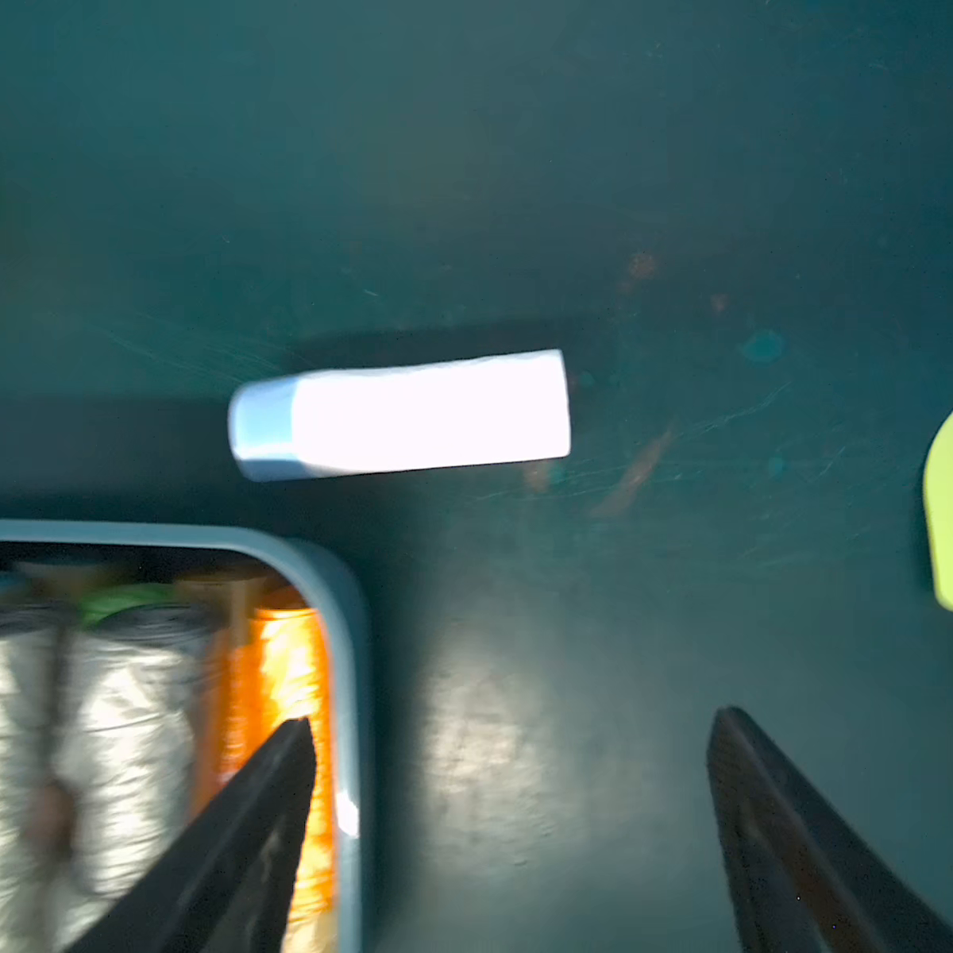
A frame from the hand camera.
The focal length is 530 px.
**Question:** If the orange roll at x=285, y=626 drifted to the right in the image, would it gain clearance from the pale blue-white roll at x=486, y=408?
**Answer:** No.

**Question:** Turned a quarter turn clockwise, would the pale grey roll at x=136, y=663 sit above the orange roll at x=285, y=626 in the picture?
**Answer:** Yes.

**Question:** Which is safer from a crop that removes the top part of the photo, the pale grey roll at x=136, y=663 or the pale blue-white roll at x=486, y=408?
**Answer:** The pale grey roll.

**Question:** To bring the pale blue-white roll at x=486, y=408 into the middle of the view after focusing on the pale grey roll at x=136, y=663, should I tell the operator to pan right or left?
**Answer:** Right.

